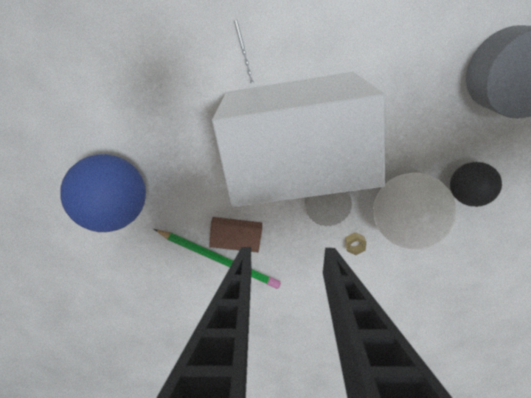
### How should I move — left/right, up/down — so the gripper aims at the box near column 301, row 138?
right by 1.4 cm and up by 1.7 cm

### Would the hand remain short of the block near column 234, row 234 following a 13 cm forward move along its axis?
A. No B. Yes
B

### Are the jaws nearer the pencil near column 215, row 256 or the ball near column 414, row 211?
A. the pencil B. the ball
B

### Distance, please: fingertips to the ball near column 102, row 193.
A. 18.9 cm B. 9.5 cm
A

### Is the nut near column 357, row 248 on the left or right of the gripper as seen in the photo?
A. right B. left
A

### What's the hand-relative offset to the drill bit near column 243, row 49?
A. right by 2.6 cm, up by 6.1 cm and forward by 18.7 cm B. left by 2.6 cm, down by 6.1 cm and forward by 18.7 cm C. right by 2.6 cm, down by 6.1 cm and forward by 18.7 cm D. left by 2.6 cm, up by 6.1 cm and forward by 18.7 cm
D

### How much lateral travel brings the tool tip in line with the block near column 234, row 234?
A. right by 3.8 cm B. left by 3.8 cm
B

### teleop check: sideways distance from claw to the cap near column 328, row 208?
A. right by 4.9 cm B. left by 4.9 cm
A

